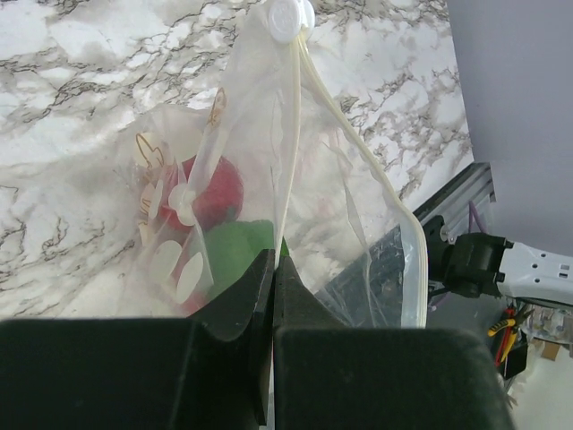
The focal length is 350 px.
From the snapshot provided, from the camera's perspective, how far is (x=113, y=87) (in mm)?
299

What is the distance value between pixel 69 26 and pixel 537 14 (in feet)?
2.184

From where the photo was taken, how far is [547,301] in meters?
0.437

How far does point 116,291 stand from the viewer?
0.311 metres

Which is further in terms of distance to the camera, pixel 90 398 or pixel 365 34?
pixel 365 34

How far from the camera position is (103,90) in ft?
0.968

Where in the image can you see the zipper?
(364, 147)

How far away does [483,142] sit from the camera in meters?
0.715

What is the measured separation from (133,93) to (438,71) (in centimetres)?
52.2

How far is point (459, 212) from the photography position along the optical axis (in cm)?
68.4

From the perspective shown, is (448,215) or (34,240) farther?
(448,215)

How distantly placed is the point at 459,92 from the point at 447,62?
2.65 inches

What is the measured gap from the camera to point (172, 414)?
1.30 inches

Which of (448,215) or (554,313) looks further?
(554,313)

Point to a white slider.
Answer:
(292, 17)

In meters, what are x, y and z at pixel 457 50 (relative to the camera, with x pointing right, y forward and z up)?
(0.320, 0.661, 0.321)

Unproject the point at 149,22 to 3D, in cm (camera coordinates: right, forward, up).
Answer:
(-12.7, 31.4, 17.8)

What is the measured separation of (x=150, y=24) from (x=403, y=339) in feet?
1.201

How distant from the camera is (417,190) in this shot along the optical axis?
592 millimetres
